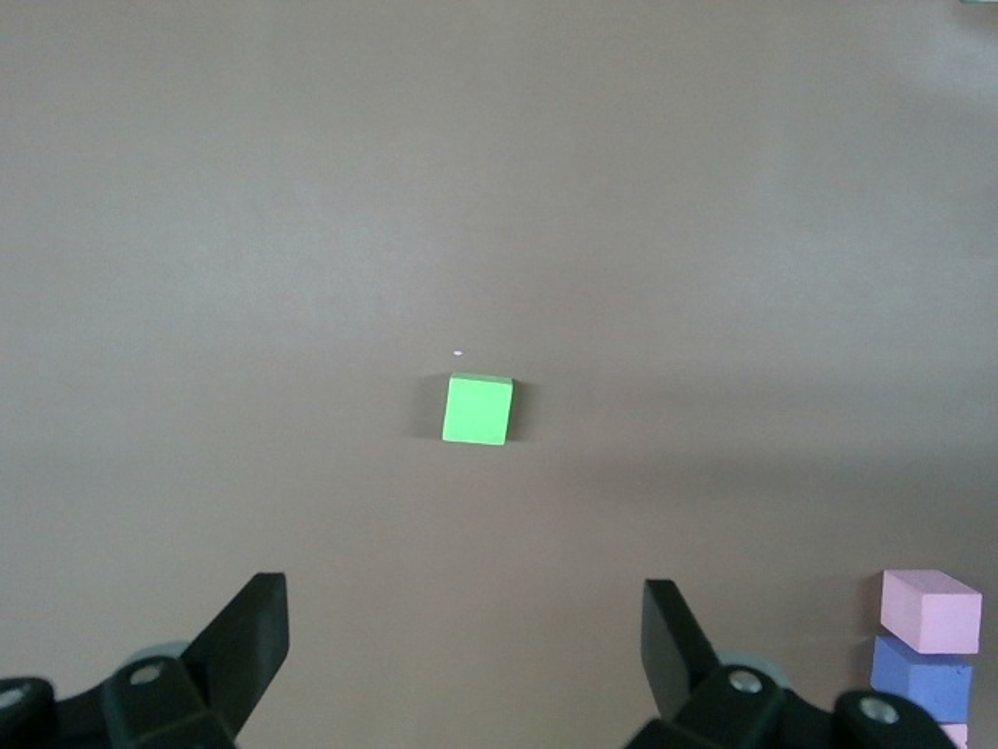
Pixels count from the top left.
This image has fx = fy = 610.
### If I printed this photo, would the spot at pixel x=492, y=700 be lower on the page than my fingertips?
Yes.

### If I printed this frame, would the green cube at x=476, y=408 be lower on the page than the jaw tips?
No.

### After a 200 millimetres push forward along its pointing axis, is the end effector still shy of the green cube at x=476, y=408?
Yes.

